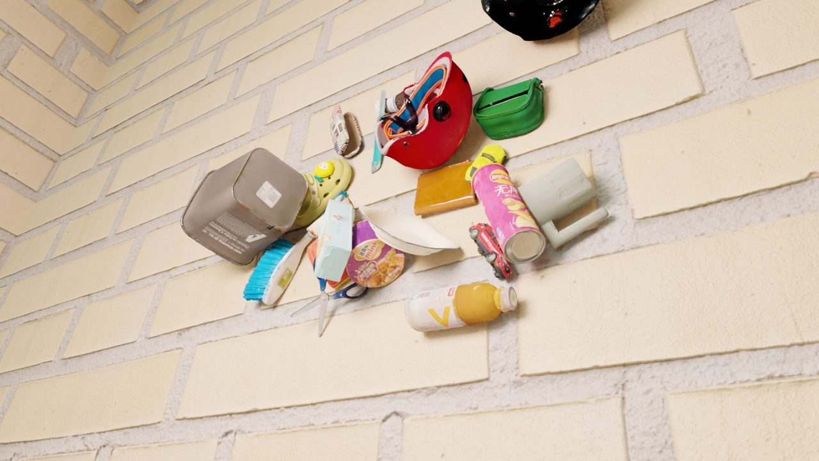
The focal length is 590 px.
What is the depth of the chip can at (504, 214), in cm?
100.0
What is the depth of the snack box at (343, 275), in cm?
120.3
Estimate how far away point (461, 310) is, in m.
0.936
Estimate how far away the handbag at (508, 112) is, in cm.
116.7
